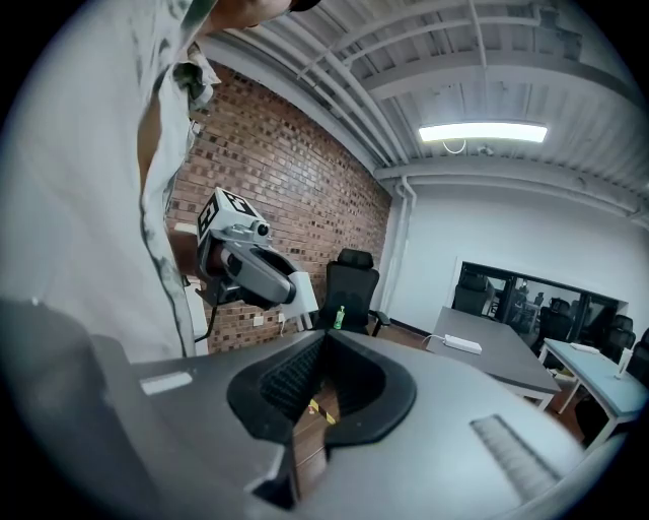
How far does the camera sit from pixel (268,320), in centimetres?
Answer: The camera is 127.1 cm from pixel (268,320).
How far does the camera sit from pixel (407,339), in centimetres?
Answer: The camera is 194.1 cm from pixel (407,339).
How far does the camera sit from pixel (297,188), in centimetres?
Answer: The camera is 125.5 cm from pixel (297,188).
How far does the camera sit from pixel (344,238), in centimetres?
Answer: The camera is 182.6 cm from pixel (344,238).
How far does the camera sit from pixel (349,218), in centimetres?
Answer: The camera is 183.7 cm from pixel (349,218).
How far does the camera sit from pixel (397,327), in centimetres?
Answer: The camera is 230.6 cm from pixel (397,327).
